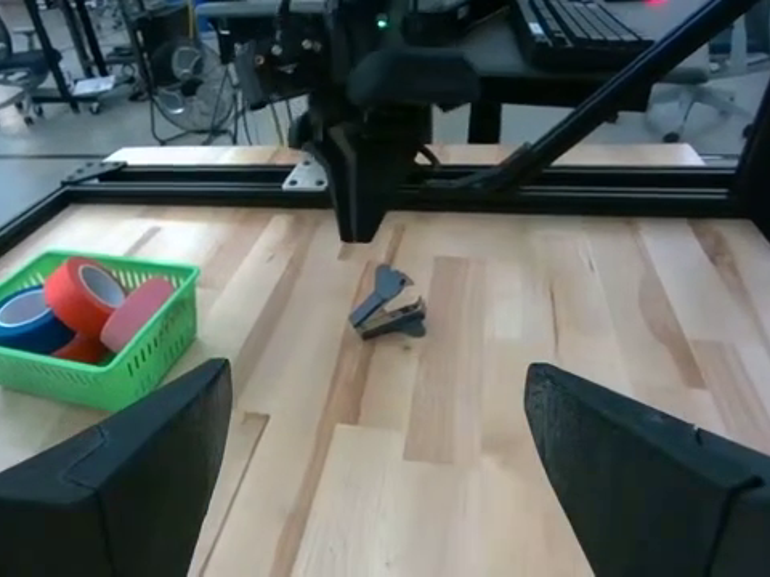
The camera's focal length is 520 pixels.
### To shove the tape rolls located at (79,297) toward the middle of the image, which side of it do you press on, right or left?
left

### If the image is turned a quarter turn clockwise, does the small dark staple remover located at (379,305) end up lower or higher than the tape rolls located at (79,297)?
lower

